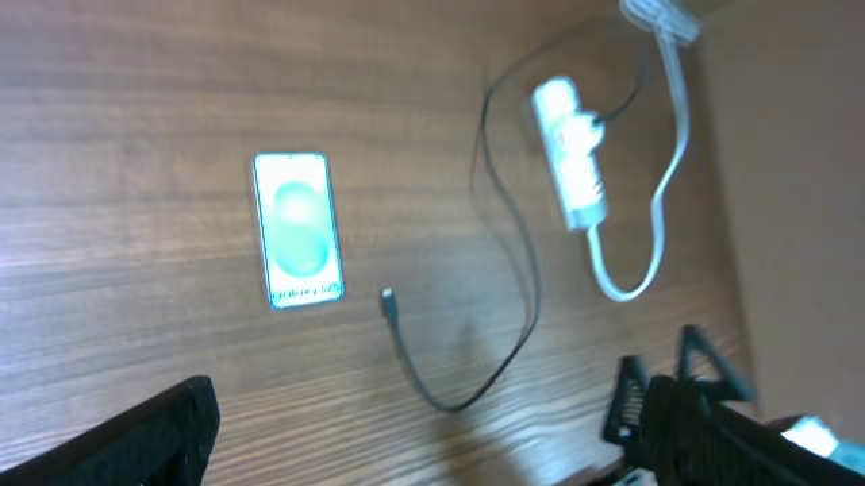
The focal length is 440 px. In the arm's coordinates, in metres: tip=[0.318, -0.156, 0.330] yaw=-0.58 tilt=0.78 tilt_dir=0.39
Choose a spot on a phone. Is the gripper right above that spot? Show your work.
Phone: at (289, 173)
Going straight down, the gripper lands at: (242, 335)
Gap right in the image ≈ 0.031 m
Gap up in the image ≈ 0.155 m
Image right, in the arm's axes = (cos(yaw), sin(yaw)) = (cos(-0.58), sin(-0.58)) = (0.836, -0.548)
Image up, in the arm's axes = (-sin(yaw), cos(yaw)) = (0.548, 0.836)
Move = gap right * image right + gap up * image up = 0.031 * (0.836, -0.548) + 0.155 * (0.548, 0.836) = (0.111, 0.113) m
Goal = tip + move = (0.318, -0.156) + (0.111, 0.113) = (0.429, -0.043) m
Distance to move = sqrt(0.111^2 + 0.113^2) = 0.158 m
Lined up (within 0.02 m)? 0.158 >= 0.02, so no
